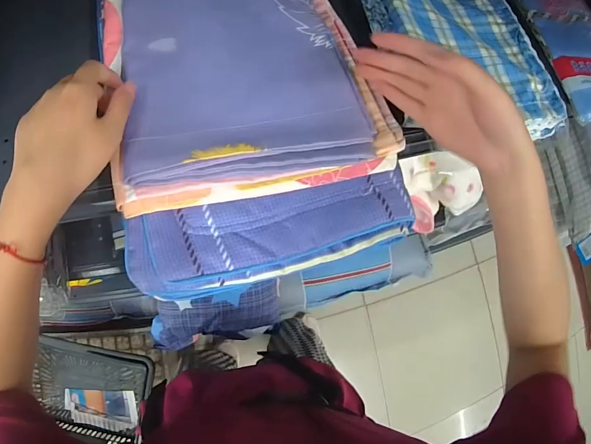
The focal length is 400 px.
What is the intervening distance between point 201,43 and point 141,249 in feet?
0.64

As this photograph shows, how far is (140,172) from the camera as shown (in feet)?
0.91

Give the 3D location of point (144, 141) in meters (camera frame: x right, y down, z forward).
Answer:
(-0.118, -0.063, 0.288)

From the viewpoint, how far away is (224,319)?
82.5cm

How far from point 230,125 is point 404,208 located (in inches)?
6.20

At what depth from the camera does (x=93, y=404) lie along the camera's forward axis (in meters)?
0.92

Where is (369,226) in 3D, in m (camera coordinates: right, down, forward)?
(0.059, 0.004, 0.312)

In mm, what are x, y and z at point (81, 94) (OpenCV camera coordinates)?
(-146, -87, 233)

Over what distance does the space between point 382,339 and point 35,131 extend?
148.3cm

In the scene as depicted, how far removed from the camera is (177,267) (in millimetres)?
280

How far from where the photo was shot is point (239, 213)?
11.97 inches

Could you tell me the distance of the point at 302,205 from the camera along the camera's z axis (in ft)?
1.03

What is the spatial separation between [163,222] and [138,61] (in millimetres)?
152

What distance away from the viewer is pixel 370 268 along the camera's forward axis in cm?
117.8

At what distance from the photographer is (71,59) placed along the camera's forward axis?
1.233 feet

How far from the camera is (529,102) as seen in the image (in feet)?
1.23

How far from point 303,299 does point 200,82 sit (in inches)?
35.42
